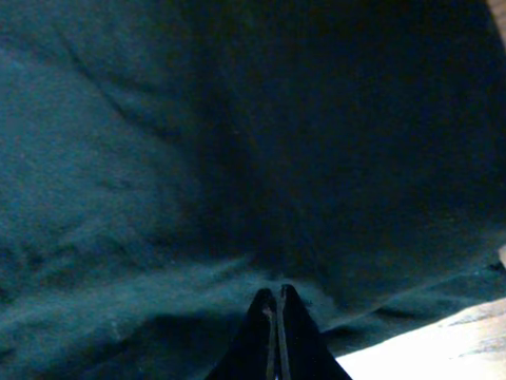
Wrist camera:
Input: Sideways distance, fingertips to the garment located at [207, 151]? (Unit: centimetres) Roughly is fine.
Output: 2 centimetres to the left
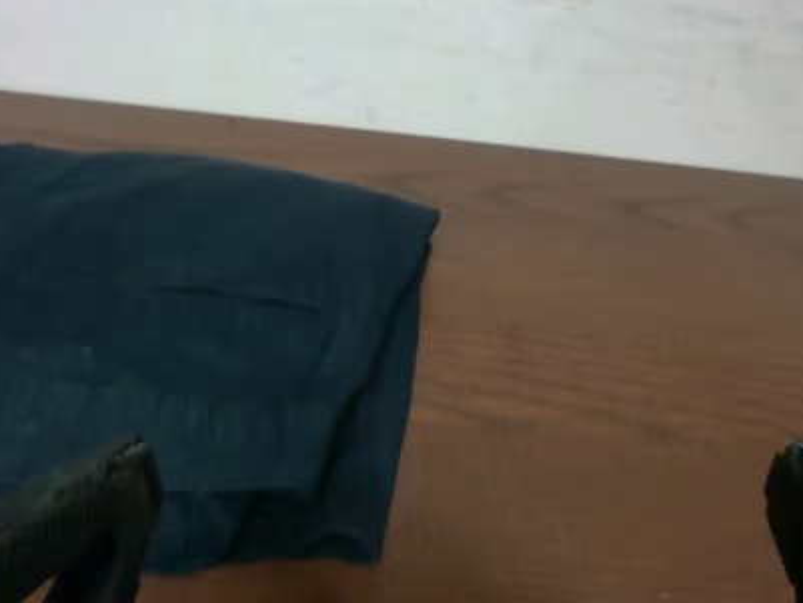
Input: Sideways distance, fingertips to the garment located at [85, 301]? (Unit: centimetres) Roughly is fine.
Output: 17 centimetres to the left
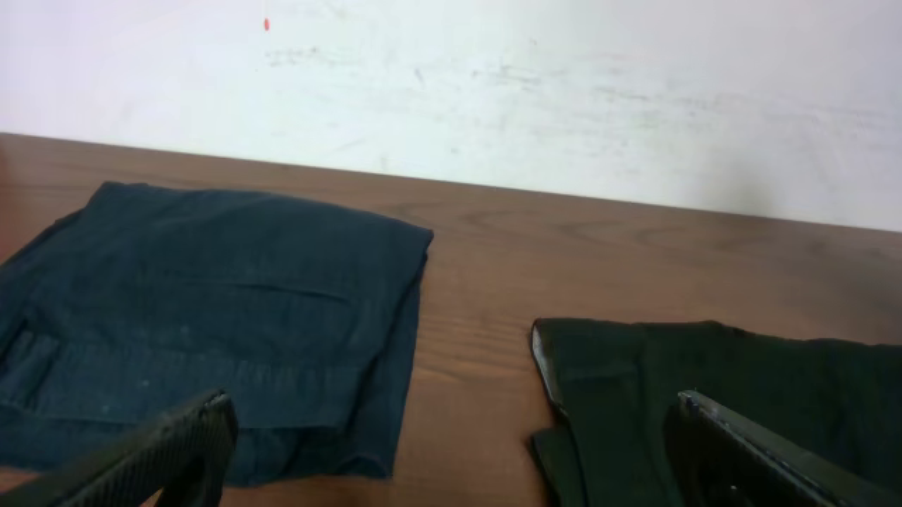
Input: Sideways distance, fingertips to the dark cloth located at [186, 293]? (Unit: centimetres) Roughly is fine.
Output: 17 centimetres to the left
